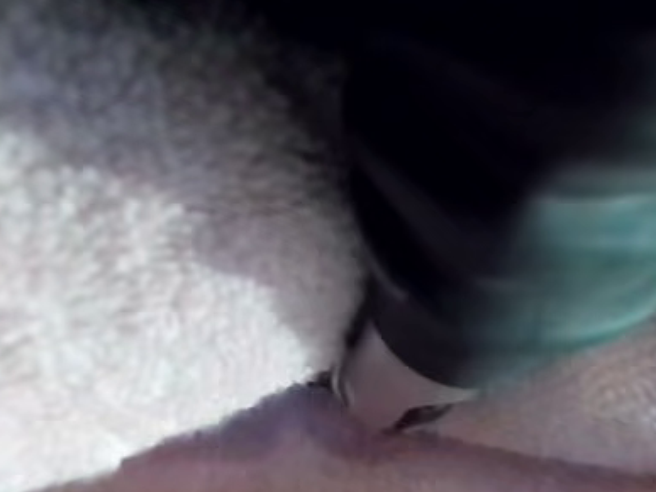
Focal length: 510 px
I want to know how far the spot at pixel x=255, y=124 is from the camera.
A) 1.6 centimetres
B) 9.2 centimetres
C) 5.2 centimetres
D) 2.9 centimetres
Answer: B
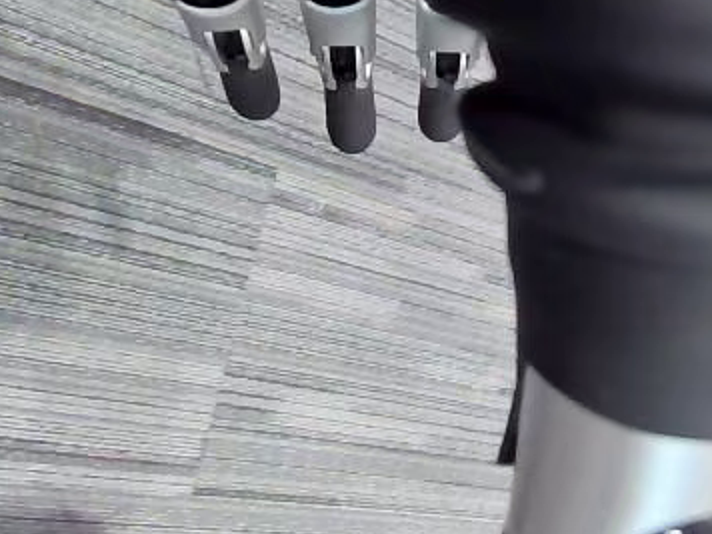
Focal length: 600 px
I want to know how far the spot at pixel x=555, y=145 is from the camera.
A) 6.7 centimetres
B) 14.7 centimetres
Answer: A
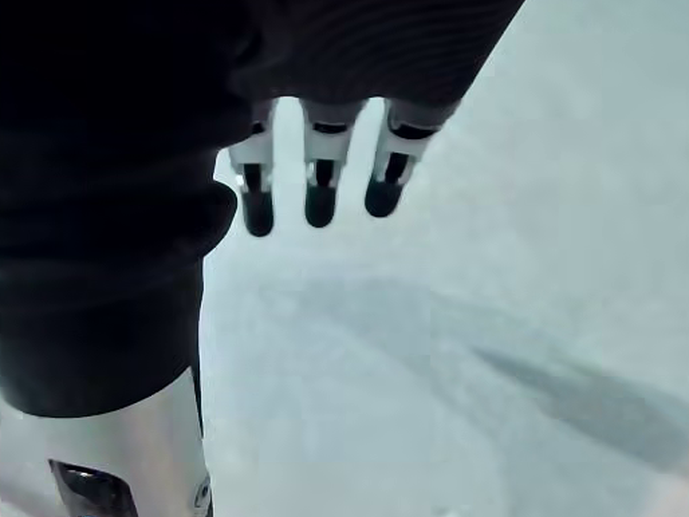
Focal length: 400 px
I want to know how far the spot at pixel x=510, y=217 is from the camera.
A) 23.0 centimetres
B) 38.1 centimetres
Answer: A
